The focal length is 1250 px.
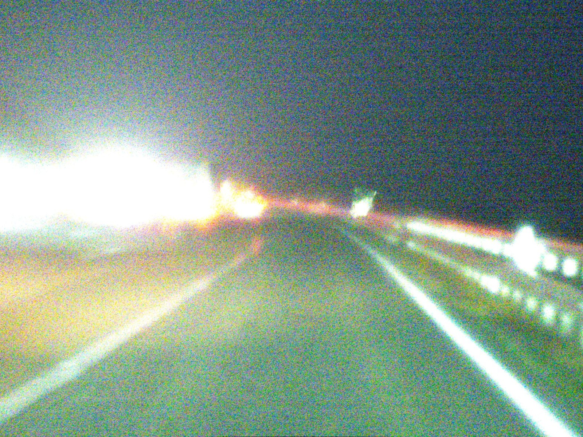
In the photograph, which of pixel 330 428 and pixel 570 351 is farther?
pixel 570 351

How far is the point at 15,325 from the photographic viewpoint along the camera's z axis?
14.4 m

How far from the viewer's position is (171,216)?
78591 millimetres

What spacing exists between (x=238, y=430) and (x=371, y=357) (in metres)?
4.13

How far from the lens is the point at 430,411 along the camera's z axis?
917 cm

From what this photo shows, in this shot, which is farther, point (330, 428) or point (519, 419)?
point (519, 419)

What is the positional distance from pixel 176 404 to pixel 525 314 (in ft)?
29.0

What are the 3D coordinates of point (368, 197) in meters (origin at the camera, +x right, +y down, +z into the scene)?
(4.08, -1.11, 66.06)

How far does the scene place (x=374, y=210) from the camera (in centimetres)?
6623

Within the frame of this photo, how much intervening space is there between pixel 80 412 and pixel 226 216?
6991cm

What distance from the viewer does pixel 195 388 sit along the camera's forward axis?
9.94 metres

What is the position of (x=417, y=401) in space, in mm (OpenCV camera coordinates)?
(981, 1411, 9696)

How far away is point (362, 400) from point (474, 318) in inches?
288

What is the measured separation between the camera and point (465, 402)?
9.62m

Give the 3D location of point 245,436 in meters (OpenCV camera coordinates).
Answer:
(-0.29, 1.37, 7.92)

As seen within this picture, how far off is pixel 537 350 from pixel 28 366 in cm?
550

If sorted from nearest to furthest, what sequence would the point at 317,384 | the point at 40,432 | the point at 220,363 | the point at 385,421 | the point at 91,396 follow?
the point at 40,432 < the point at 385,421 < the point at 91,396 < the point at 317,384 < the point at 220,363

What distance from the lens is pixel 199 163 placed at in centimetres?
7832

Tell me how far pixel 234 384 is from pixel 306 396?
2.49 feet

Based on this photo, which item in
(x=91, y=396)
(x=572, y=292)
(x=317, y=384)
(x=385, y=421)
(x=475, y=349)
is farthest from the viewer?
(x=572, y=292)

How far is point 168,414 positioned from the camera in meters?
8.73

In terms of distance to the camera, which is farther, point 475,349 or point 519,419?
point 475,349

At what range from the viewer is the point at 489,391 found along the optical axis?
1019 centimetres
